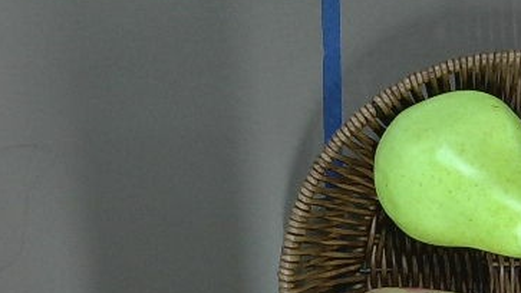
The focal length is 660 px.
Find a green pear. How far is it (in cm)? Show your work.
Position in the image: (462, 181)
Edges: (459, 245), (482, 92)
Apparent span = √((482 − 459)² + (245 − 92)²) = 155 px
Physical span ≈ 7.1 cm
Depth = focal length × physical span / apparent span = 660 × 7.1 / 155 = 30.2 cm
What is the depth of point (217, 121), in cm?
36.2
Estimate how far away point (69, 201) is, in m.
0.364
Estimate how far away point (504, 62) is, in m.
0.315
